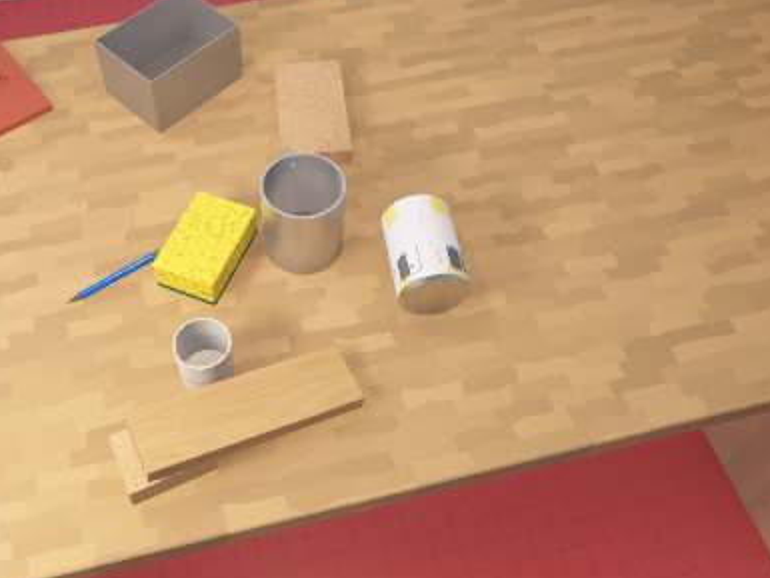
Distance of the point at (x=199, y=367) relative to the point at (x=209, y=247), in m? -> 0.128
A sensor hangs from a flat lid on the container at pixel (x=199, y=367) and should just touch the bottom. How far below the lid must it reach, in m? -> 0.058
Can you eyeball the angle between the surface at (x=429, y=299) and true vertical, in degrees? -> 0
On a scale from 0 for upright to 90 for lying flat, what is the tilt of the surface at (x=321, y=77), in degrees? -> 90
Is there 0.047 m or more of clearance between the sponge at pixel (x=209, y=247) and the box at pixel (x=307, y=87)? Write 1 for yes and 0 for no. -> 1
